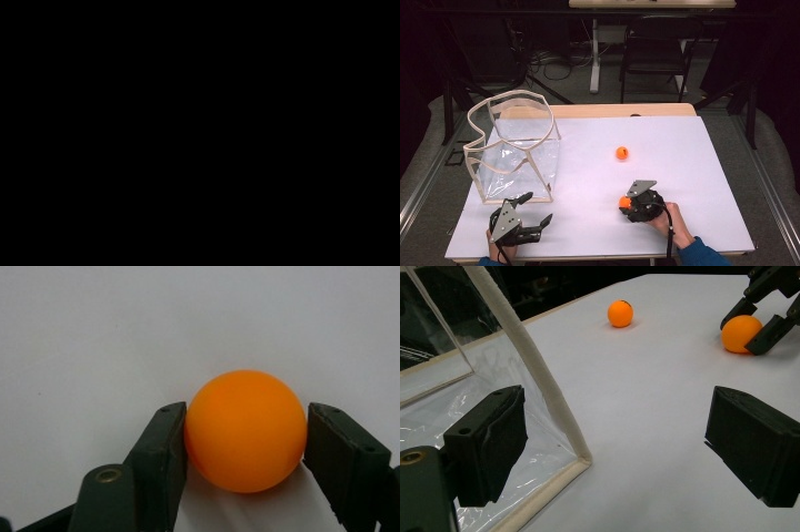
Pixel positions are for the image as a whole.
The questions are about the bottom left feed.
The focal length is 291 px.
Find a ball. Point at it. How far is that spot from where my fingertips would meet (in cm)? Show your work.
Where the fingertips would meet: at (246, 424), depth ≈ 11.2 cm
Ball: at (245, 430), depth ≈ 8.0 cm
Ahead = object depth − fingertip depth = 8.0 − 11.2 = -3.2 cm
Right of the fingertips ≈ -0.3 cm
Down from the fingertips ≈ 0.0 cm
Total distance = √(ahead² + right² + down²) = √((-3.2)² + (-0.3)² + 0.0²) = 3.2 cm
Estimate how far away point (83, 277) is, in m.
0.138
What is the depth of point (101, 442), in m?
0.111
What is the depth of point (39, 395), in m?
0.115
